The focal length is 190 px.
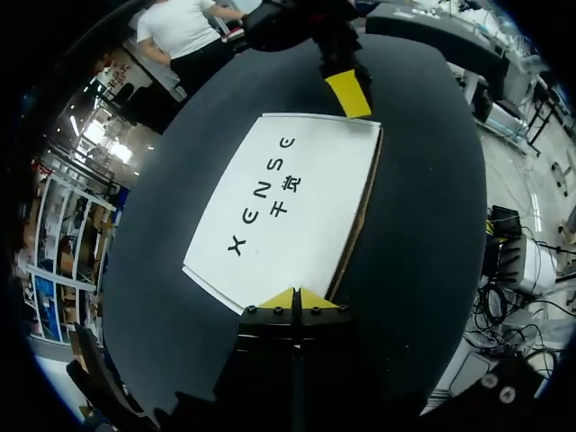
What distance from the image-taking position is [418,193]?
6.33 inches

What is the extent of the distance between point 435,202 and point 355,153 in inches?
3.77

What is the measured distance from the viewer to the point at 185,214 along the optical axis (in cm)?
25.5

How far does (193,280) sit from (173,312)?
7.0cm

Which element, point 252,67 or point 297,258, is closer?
point 297,258

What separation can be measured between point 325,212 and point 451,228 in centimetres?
13.1

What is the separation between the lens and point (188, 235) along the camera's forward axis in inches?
9.37

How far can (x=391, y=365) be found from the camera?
0.391 ft

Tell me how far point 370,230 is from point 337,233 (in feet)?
0.166

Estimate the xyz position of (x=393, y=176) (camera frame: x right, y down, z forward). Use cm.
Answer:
(10.1, -4.7, 17.4)

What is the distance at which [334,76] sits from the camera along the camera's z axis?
112 millimetres

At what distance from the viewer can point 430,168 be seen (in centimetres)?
16.3

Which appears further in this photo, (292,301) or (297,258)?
(297,258)

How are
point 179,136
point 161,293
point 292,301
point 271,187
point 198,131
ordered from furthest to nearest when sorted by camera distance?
point 179,136
point 198,131
point 161,293
point 271,187
point 292,301

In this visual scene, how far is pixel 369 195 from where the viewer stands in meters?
0.176

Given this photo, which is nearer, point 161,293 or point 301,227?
point 301,227

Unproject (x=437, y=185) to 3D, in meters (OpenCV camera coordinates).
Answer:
(0.148, -0.038, 0.156)

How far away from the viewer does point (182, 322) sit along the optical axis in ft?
0.652

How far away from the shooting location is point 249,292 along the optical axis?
0.143m

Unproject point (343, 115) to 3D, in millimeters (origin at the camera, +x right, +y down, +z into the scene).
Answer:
(63, -143, 220)

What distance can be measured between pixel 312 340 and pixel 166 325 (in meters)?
0.267

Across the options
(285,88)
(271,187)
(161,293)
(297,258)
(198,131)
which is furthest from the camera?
(198,131)

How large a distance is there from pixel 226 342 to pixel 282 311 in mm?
151
